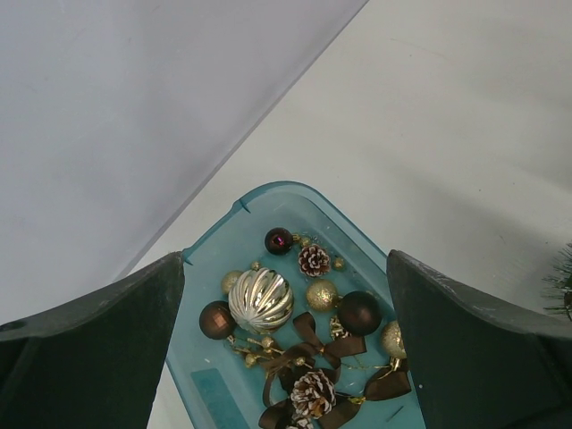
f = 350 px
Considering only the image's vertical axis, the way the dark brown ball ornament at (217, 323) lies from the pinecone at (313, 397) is up.
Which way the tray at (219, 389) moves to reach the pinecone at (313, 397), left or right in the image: right.
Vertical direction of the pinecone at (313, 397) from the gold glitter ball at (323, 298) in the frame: down
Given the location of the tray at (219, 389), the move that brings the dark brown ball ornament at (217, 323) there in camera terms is 0.8 cm right, 6.4 cm down and 3.2 cm back.
